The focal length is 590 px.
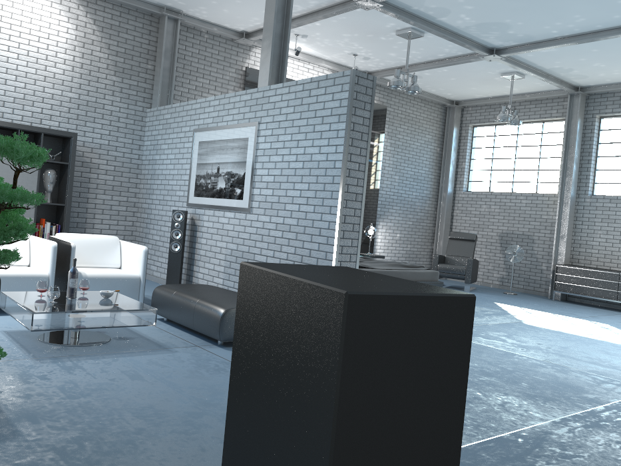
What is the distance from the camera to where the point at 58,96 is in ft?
26.4

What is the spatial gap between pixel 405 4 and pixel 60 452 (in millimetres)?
6897

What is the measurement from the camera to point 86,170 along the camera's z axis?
8371mm

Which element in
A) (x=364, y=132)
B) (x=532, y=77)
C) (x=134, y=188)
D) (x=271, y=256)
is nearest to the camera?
(x=364, y=132)

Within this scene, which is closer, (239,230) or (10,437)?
(10,437)

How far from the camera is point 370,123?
559 centimetres

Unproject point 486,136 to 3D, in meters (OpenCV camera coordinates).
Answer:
(3.87, -2.13, 12.99)

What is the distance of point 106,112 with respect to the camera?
8.48m

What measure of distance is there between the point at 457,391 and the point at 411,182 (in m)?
12.4

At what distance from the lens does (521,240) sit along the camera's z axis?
1201 cm

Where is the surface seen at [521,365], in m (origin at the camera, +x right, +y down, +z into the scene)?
(1.83, 1.15, 5.13)

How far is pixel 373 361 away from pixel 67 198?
308 inches

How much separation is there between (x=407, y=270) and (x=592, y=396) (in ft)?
16.5

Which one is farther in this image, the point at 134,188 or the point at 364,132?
the point at 134,188

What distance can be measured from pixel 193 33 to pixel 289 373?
943cm

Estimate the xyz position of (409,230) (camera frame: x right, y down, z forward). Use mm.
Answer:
(2146, -66, 12869)

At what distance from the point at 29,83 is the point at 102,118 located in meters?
1.05

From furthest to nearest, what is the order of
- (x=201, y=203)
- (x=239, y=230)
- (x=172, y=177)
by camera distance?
(x=172, y=177)
(x=201, y=203)
(x=239, y=230)

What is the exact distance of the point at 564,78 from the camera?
1050 cm

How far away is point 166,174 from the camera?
8.24m

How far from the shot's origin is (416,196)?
13.0 m

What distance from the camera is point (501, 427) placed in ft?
11.3

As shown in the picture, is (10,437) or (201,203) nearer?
(10,437)
